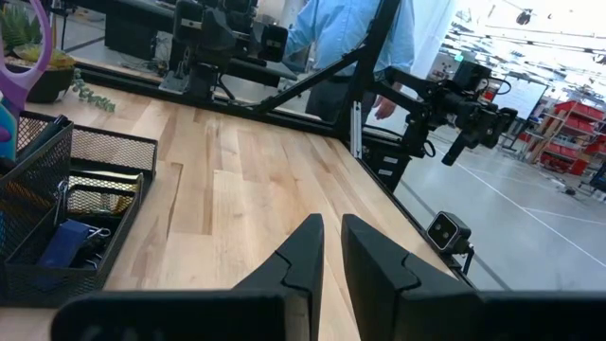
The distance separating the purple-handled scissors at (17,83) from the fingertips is 26.1 centimetres.
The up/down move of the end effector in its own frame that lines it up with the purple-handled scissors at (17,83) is 4.1 centimetres up.
